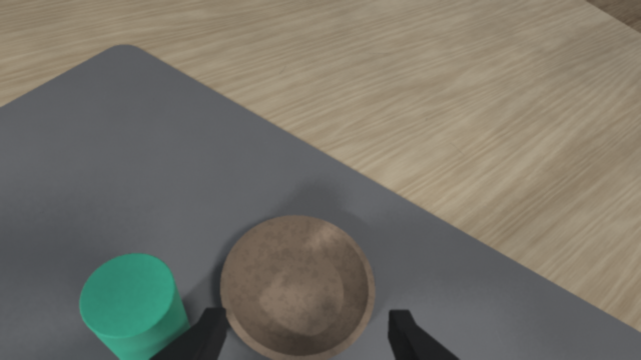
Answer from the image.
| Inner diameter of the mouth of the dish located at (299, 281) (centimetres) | 6 |
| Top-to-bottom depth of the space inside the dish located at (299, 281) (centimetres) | 1 |
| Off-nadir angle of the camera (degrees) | 38 |
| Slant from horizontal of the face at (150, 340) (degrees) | 90 |
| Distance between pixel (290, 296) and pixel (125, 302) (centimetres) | 8 |
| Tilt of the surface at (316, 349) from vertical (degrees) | 43 |
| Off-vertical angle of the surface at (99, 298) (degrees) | 90 |
